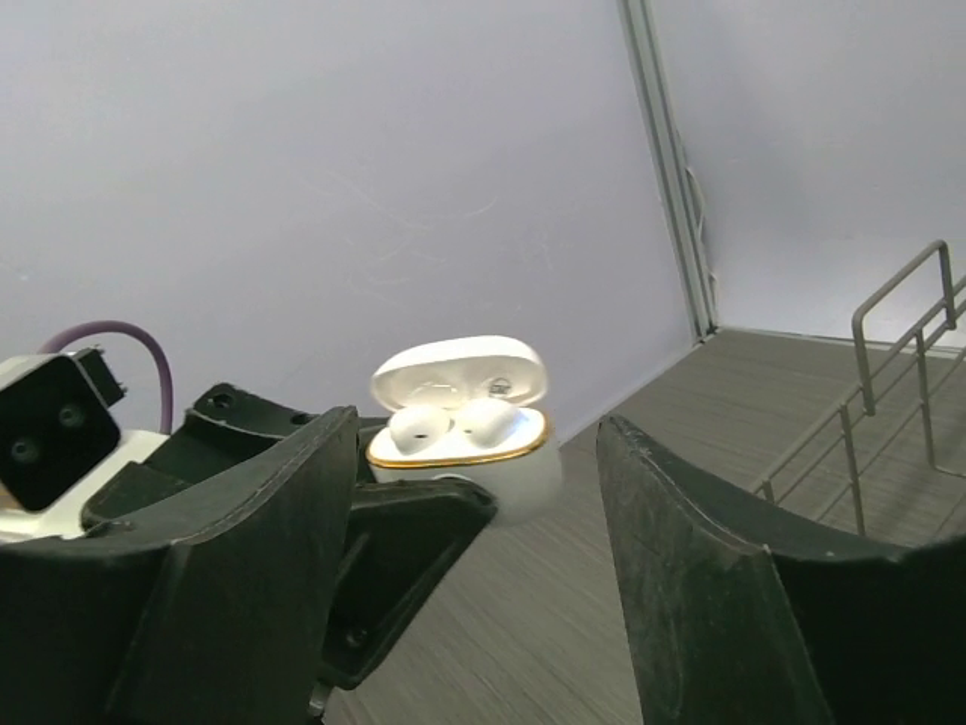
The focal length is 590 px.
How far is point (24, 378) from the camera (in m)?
0.190
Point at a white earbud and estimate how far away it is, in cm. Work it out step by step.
Location: (417, 426)
Endpoints: (392, 439), (446, 412)
Apparent size = √((446 − 392)² + (439 − 412)²) = 60 px
Physical size ≈ 1.7 cm
Distance = focal length × physical size / apparent size = 590 × 1.7 / 60 = 16.7 cm
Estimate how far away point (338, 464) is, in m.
0.134
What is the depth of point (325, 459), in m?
0.122
